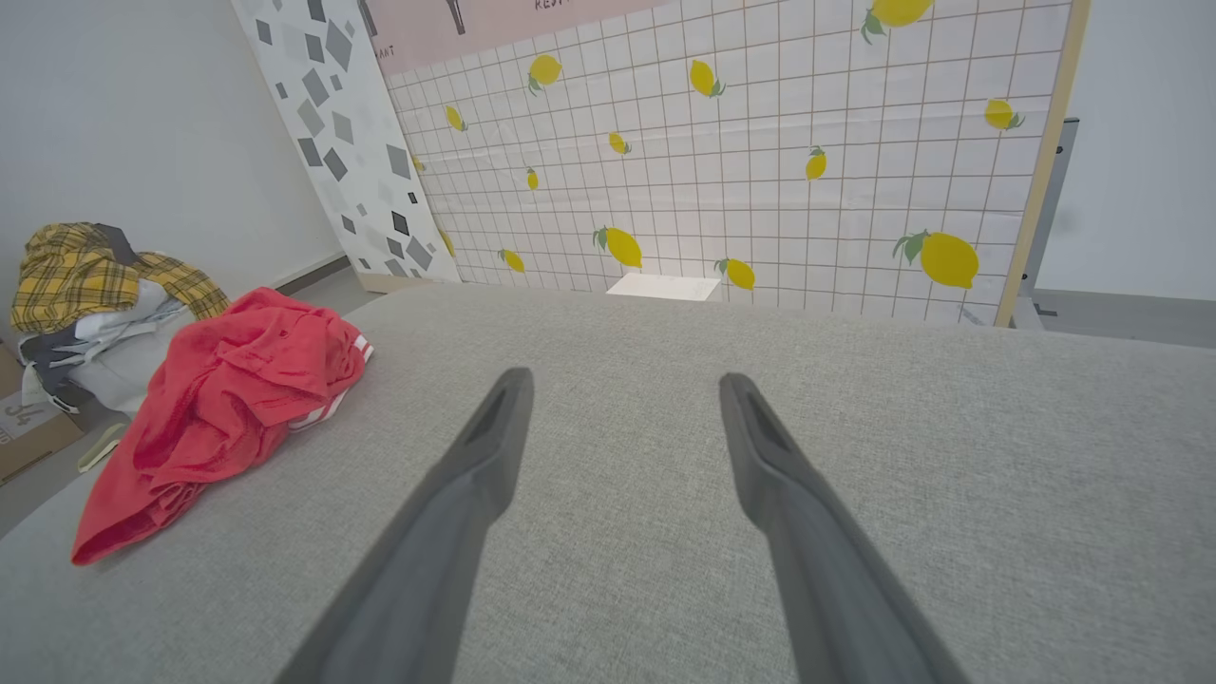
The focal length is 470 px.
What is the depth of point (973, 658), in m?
0.152
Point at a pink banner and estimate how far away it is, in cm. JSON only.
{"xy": [428, 31], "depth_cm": 97.7}
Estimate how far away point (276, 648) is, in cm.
20.9
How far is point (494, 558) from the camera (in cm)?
22.2
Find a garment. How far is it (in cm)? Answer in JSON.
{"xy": [259, 371], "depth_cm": 31.4}
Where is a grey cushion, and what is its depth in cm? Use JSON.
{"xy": [1007, 445], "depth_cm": 22.4}
